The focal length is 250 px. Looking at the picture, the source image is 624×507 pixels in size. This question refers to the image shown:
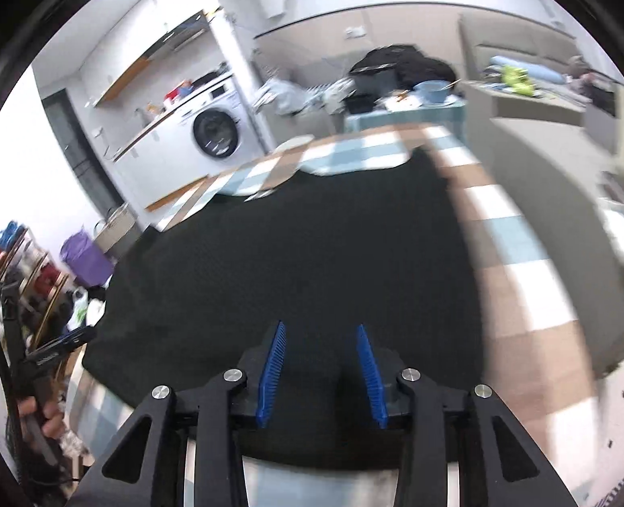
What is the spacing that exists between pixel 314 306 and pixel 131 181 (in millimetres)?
3770

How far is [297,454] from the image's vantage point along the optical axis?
0.391 feet

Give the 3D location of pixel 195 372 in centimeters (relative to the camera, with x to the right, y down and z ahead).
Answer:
(-10.7, 10.6, 18.7)

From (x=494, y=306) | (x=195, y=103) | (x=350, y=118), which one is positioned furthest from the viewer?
(x=195, y=103)

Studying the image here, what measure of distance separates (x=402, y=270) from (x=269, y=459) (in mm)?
178

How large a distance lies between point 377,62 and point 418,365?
7.447 feet

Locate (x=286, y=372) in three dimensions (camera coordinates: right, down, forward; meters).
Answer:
(-0.019, 0.086, 0.163)

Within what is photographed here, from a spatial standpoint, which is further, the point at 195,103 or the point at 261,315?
the point at 195,103

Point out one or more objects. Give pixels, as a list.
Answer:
- grey cabinet (551,172)

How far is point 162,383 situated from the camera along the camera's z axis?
0.19 meters

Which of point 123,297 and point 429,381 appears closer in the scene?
point 429,381

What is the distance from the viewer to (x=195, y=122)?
2062 millimetres

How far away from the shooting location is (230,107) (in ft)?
6.46

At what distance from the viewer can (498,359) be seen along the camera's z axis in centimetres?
12.3

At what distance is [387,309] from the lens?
0.17 m

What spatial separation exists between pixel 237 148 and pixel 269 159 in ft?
6.57

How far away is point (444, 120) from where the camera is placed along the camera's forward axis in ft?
3.19

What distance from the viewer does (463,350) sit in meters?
0.13
